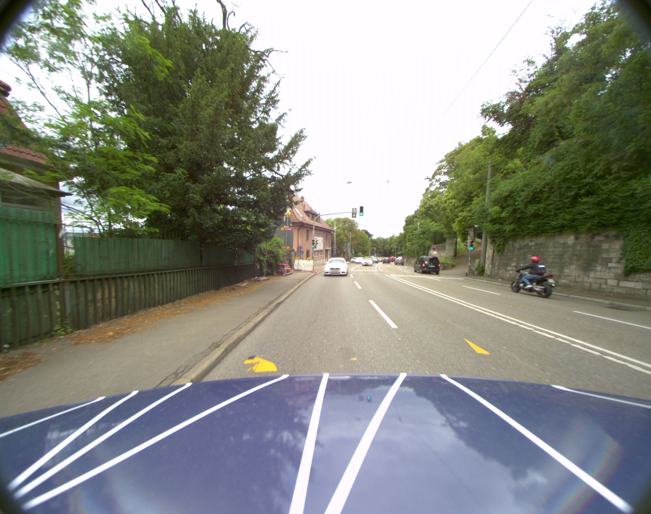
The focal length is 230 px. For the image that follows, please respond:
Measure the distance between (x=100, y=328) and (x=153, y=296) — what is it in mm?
1341

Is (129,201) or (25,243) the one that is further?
(129,201)

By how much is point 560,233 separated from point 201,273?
17.2m

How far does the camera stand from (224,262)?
9.47 m

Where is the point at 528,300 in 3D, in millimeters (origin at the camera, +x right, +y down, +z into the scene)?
(7570, 1532, 8599)

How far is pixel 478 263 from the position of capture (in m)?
20.3

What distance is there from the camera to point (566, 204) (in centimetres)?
1112

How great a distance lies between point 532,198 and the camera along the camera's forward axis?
13.5m

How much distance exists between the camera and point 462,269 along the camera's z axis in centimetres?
2439

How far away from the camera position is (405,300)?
7957mm

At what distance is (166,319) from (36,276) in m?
2.29

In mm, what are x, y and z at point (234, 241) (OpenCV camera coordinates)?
(-3167, -616, 7829)

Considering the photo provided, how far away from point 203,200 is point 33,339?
4682 mm

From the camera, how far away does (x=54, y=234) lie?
3637 millimetres

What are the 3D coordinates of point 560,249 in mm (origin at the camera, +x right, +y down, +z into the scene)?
(12345, -545, 12092)

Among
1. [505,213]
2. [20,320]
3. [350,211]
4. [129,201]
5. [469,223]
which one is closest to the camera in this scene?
[20,320]

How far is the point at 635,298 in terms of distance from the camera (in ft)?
28.9

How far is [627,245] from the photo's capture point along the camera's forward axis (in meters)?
9.03

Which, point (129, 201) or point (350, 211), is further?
point (350, 211)

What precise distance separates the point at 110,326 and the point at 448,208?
3298 centimetres

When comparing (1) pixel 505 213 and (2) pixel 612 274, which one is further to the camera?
(1) pixel 505 213

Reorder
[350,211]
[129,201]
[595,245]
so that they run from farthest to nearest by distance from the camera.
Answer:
[350,211]
[595,245]
[129,201]

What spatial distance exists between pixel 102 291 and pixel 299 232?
2410cm
